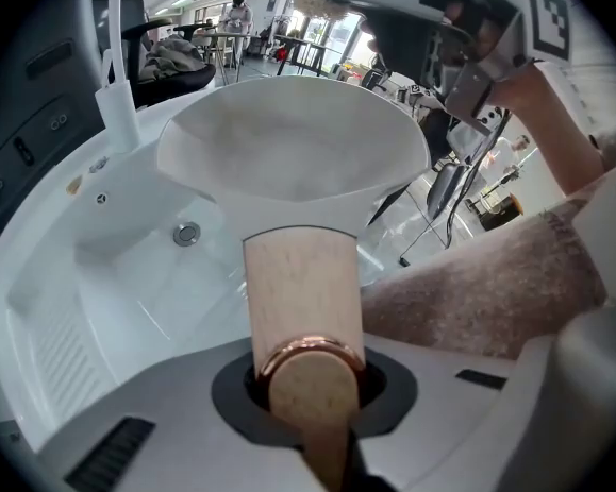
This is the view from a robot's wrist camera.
Measured from the camera, the farther of the surface at [364, 281] and the surface at [188, 268] is the surface at [364, 281].
Of the two, the surface at [390, 213] and the surface at [179, 233], the farther is the surface at [390, 213].
The surface at [188, 254] appears at a camera distance of 11 inches.
The image puts the surface at [205, 311] at a depth of 10 inches.
The distance from the camera to the surface at [369, 250] is 50 inches.
Measured in 3D, the distance from the surface at [188, 268] to the surface at [390, 213] is 71 inches.
